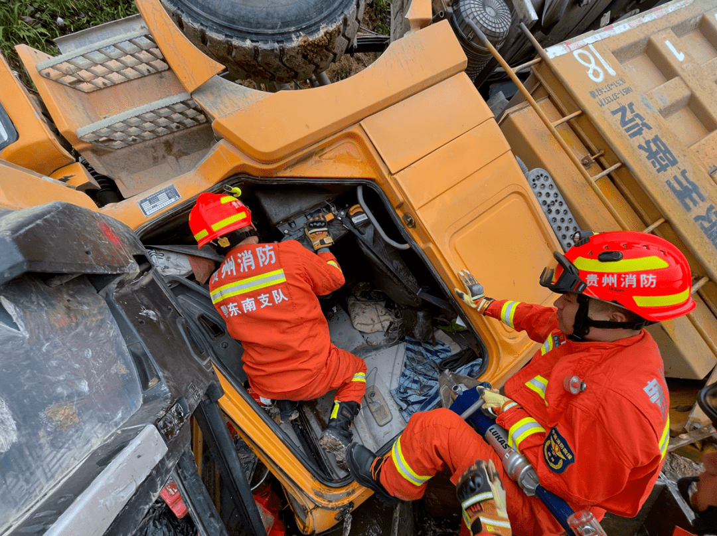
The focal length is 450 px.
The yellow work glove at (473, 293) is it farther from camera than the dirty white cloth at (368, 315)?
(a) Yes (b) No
b
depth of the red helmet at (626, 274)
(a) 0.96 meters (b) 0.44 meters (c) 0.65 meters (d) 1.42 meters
a
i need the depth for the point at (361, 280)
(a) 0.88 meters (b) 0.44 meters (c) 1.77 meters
c
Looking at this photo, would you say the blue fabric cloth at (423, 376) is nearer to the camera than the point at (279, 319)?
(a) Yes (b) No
b
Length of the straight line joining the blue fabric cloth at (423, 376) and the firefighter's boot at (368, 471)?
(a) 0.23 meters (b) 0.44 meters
b
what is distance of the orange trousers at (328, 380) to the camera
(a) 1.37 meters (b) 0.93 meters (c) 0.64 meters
a
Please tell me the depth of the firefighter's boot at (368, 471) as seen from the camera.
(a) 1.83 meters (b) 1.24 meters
b
